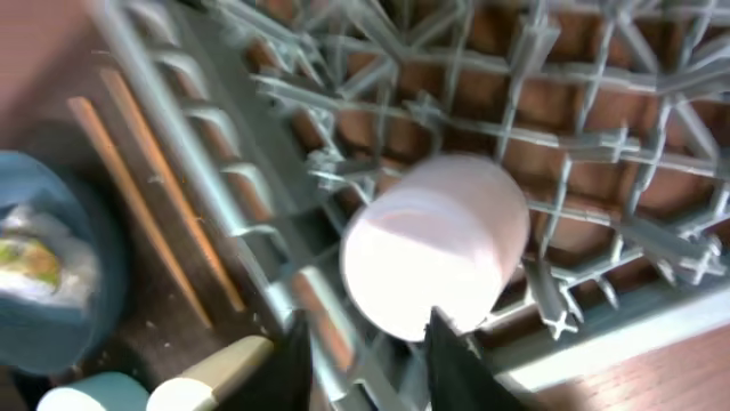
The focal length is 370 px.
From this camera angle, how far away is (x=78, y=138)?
1.133 ft

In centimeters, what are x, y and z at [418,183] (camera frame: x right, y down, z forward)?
(2.1, -0.7, 13.7)

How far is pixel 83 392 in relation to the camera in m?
0.325

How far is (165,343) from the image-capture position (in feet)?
1.128

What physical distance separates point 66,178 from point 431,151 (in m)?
0.298

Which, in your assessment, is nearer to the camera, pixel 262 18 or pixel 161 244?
pixel 262 18

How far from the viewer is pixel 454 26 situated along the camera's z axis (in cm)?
22.2

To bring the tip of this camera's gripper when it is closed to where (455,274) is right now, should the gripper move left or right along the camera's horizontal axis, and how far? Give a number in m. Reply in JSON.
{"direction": "right", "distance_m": 0.031}

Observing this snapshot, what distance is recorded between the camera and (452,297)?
12.4cm

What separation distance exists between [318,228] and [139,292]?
0.219 m

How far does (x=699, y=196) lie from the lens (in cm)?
20.2

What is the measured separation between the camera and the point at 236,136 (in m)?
0.217

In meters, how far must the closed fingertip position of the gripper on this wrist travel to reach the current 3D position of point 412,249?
0.041

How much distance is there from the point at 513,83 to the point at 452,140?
0.049 metres

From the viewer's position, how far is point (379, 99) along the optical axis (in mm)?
242

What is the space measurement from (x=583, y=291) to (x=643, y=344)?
39 mm

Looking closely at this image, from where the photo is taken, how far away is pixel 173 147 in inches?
12.22

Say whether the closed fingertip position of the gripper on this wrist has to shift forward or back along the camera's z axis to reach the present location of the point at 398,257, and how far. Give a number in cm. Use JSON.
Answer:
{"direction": "forward", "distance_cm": 3.4}

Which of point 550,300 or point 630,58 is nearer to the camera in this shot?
point 550,300

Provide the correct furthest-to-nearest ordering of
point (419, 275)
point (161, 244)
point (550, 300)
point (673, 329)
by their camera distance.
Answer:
point (161, 244) > point (673, 329) > point (550, 300) > point (419, 275)

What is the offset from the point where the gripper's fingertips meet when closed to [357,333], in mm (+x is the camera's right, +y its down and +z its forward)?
(-2, 40, 119)

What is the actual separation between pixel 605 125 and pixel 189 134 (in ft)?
0.751

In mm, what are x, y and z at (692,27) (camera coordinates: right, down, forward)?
(165, -87, 183)

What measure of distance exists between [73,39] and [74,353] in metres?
0.284

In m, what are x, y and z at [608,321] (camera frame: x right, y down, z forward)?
(0.140, 0.067, 0.208)

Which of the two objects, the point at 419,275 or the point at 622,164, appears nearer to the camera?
the point at 419,275

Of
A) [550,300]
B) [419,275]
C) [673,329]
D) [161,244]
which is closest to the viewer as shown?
[419,275]
